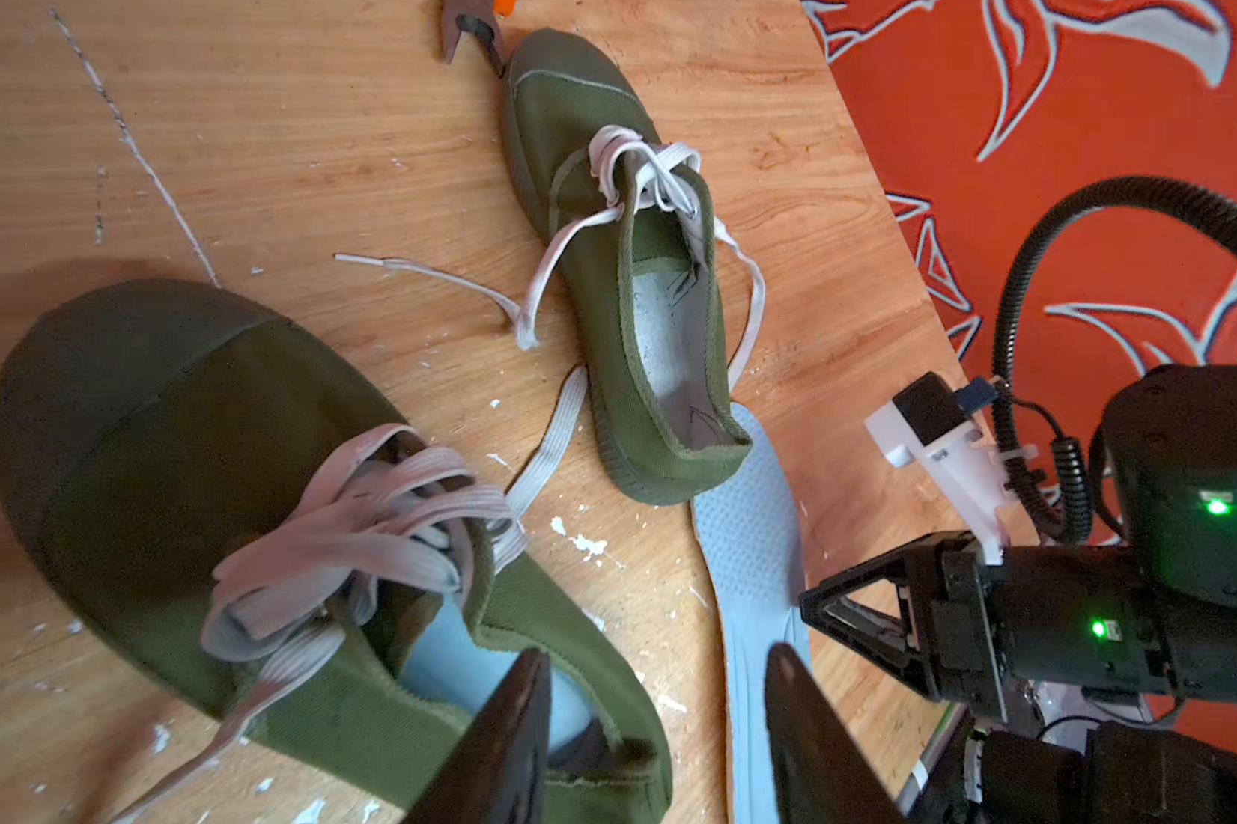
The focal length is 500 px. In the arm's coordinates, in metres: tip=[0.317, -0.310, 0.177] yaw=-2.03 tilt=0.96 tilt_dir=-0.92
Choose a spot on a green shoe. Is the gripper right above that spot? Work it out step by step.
Green shoe: at (169, 412)
Spot straight below the gripper: (459, 621)
Gap right in the picture ≈ -0.107 m
Gap up in the picture ≈ 0.064 m
Picture right, in the arm's axes = (cos(yaw), sin(yaw)) = (cos(-2.03), sin(-2.03)) = (-0.443, -0.896)
Picture up, in the arm's axes = (-sin(yaw), cos(yaw)) = (0.896, -0.443)
Move = gap right × picture right + gap up × picture up = -0.107 × (-0.443, -0.896) + 0.064 × (0.896, -0.443) = (0.105, 0.068) m
New position = tip + move = (0.317, -0.310) + (0.105, 0.068) = (0.422, -0.242) m
Length of the move = √(0.105² + 0.068²) = 0.125 m
Lined up (within 0.02 m)? 0.125 ≥ 0.02, so no
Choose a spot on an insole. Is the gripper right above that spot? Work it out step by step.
Insole: at (743, 516)
Spot straight below the gripper: (459, 621)
Gap right in the picture ≈ 0.165 m
Gap up in the picture ≈ 0.052 m
Picture right, in the arm's axes = (cos(yaw), sin(yaw)) = (cos(-2.03), sin(-2.03)) = (-0.443, -0.896)
Picture up, in the arm's axes = (-sin(yaw), cos(yaw)) = (0.896, -0.443)
Move = gap right × picture right + gap up × picture up = 0.165 × (-0.443, -0.896) + 0.052 × (0.896, -0.443) = (-0.027, -0.171) m
New position = tip + move = (0.317, -0.310) + (-0.027, -0.171) = (0.290, -0.481) m
Length of the move = √((-0.027)² + (-0.171)²) = 0.173 m
Lined up (within 0.02 m)? 0.173 ≥ 0.02, so no
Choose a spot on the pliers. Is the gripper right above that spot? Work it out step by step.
Pliers: at (474, 7)
Spot straight below the gripper: (459, 621)
Gap right in the picture ≈ -0.036 m, after correcting for the viewing angle (in raw pixels, the point is right of the landing spot)
Gap up in the picture ≈ 0.303 m
Picture right, in the arm's axes = (cos(yaw), sin(yaw)) = (cos(-2.03), sin(-2.03)) = (-0.443, -0.896)
Picture up, in the arm's axes = (-sin(yaw), cos(yaw)) = (0.896, -0.443)
Move = gap right × picture right + gap up × picture up = -0.036 × (-0.443, -0.896) + 0.303 × (0.896, -0.443) = (0.287, -0.102) m
New position = tip + move = (0.317, -0.310) + (0.287, -0.102) = (0.604, -0.412) m
Length of the move = √(0.287² + (-0.102)²) = 0.305 m
Lined up (within 0.02 m)? 0.305 ≥ 0.02, so no
